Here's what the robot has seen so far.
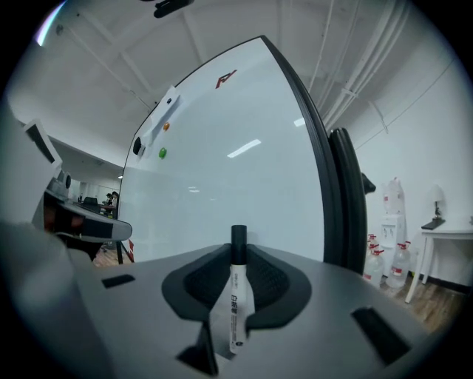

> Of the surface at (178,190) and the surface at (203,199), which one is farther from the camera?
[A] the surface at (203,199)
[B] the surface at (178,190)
B
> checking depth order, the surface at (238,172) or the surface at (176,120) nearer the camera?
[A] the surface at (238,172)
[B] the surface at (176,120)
A
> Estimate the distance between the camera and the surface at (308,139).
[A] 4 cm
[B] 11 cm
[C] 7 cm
B
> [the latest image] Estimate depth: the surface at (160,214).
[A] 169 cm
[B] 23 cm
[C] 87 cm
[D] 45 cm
B
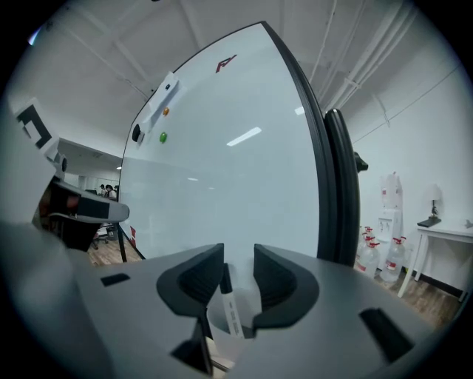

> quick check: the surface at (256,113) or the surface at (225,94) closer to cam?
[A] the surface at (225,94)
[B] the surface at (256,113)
B
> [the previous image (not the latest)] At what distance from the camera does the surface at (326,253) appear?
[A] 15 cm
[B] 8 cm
B
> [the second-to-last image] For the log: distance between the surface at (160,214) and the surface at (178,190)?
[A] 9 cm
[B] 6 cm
A
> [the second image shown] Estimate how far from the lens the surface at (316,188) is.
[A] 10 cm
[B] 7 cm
A
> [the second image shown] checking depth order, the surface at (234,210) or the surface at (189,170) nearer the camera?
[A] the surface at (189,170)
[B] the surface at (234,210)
B
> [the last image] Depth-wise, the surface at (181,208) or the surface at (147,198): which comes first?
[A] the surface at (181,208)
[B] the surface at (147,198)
A
